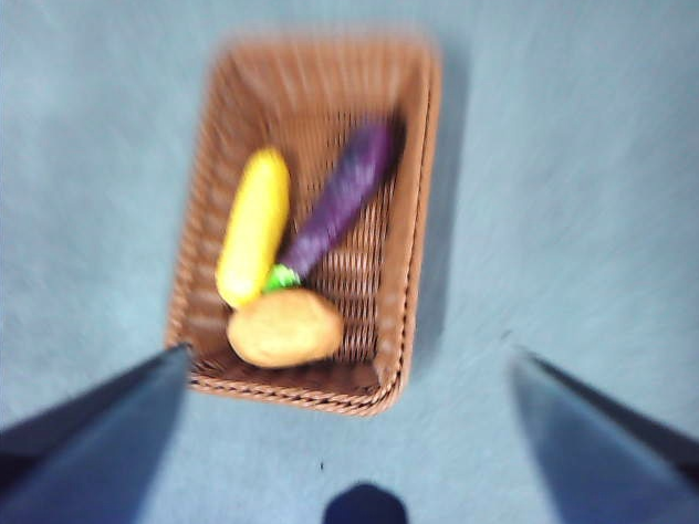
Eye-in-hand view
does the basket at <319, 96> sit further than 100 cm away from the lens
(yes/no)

no

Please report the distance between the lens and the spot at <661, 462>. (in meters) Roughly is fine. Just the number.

0.06

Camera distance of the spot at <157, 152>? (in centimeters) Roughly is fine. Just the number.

50

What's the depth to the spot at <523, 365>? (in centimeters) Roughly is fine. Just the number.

11

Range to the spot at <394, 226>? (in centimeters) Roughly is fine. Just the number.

42

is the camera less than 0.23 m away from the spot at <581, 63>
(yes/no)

no

